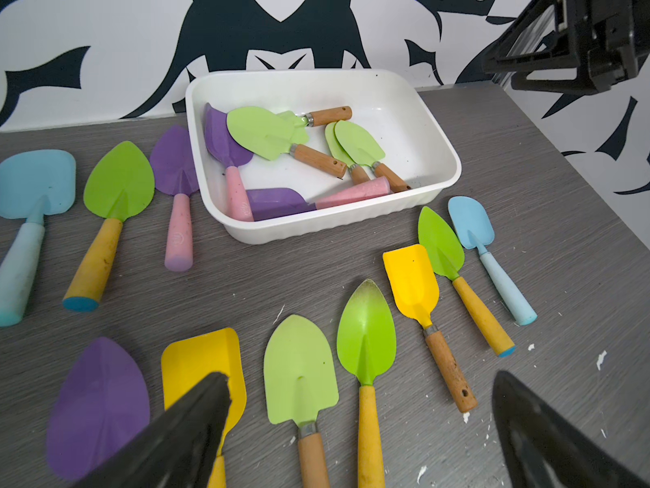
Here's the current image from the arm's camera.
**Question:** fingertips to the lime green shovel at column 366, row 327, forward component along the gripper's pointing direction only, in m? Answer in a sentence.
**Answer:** The fingertips would come level with the lime green shovel at column 366, row 327 after a forward move of 0.181 metres.

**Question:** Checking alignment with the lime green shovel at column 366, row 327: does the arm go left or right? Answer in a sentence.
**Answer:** The lateral correction needed for the lime green shovel at column 366, row 327 is to the right.

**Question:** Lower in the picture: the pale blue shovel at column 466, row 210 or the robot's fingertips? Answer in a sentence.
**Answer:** In the picture, the robot's fingertips appear lower than the pale blue shovel at column 466, row 210.

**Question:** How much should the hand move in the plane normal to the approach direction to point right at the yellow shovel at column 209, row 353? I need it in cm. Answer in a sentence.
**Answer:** In the gripper's frame, pointing the fingers straight at the yellow shovel at column 209, row 353 calls for a shift of 14.2 centimetres to the left and 12.9 centimetres down.

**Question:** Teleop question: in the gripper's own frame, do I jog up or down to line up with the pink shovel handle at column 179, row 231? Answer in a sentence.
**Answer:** In gripper coordinates, pointing straight at the pink shovel handle at column 179, row 231 requires the gripper to move down.

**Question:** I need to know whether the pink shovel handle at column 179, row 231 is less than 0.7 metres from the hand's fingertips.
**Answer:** yes

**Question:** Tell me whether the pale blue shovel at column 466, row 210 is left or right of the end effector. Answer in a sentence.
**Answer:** To bring the tool in line with the pale blue shovel at column 466, row 210, nudge it right.

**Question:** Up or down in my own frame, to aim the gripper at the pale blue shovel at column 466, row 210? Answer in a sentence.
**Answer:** In the tool frame, the vertical direction toward the pale blue shovel at column 466, row 210 is down.

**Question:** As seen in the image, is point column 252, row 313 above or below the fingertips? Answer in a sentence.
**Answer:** Point column 252, row 313 appears above the fingertips in the image.

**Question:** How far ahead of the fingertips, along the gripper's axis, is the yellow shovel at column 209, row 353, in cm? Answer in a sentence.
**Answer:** The forward distance from the fingertips along the gripper's axis to the yellow shovel at column 209, row 353 is 12.6 centimetres.

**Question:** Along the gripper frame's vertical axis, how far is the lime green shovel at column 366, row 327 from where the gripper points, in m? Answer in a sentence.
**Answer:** For the arm to point straight at the lime green shovel at column 366, row 327, its up/down shift in the gripper's frame is 0.152 metres down.

